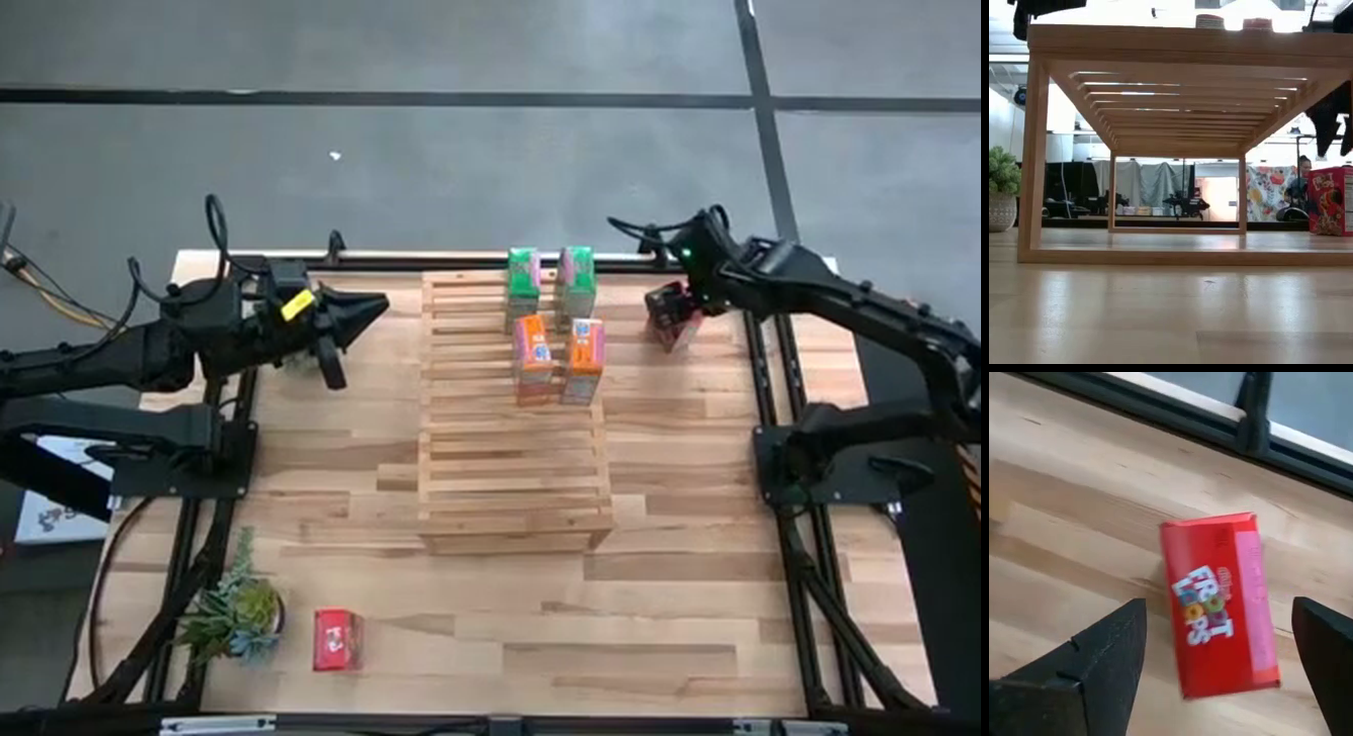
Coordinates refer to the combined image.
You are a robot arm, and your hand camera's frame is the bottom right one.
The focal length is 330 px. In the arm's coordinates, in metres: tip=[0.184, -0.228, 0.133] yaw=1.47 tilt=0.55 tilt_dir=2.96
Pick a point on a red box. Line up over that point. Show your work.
Red box: pixel (1218, 604)
Where the gripper would land: (1215, 610)
Offset right in the picture ≈ 0.002 m
Offset up in the picture ≈ 0.002 m
Picture right, in the arm's axes = (cos(yaw), sin(yaw)) = (cos(1.47), sin(1.47)) = (0.101, 0.995)
Picture up, in the arm's axes = (-sin(yaw), cos(yaw)) = (-0.995, 0.101)
Move = offset right * picture right + offset up * picture up = 0.002 * (0.101, 0.995) + 0.002 * (-0.995, 0.101) = (-0.002, 0.002) m
Goal = tip + move = (0.184, -0.228) + (-0.002, 0.002) = (0.182, -0.226) m
Length of the move = sqrt((-0.002)^2 + 0.002^2) = 0.003 m
Lined up already (within 0.02 m)? 0.003 < 0.02, so yes
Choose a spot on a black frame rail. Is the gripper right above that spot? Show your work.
Black frame rail: pixel (1338, 473)
Where the gripper would land: (1215, 610)
Offset right in the picture ≈ 0.117 m
Offset up in the picture ≈ 0.113 m
Picture right, in the arm's axes = (cos(yaw), sin(yaw)) = (cos(1.47), sin(1.47)) = (0.101, 0.995)
Picture up, in the arm's axes = (-sin(yaw), cos(yaw)) = (-0.995, 0.101)
Move = offset right * picture right + offset up * picture up = 0.117 * (0.101, 0.995) + 0.113 * (-0.995, 0.101) = (-0.101, 0.128) m
Goal = tip + move = (0.184, -0.228) + (-0.101, 0.128) = (0.083, -0.100) m
Length of the move = sqrt((-0.101)^2 + 0.128^2) = 0.163 m
Lined up (within 0.02 m)? 0.163 >= 0.02, so no
